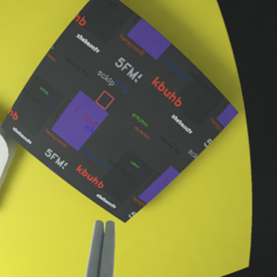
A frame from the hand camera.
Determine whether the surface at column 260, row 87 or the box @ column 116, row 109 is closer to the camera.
The box @ column 116, row 109
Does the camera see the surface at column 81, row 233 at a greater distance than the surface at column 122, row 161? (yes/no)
Yes
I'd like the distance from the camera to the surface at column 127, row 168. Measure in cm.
22.6 cm
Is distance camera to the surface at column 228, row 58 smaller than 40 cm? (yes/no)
Yes
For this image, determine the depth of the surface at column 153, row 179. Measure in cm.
23.1 cm
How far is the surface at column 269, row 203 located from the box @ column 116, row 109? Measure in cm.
127.9 cm
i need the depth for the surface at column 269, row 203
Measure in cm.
109.6 cm
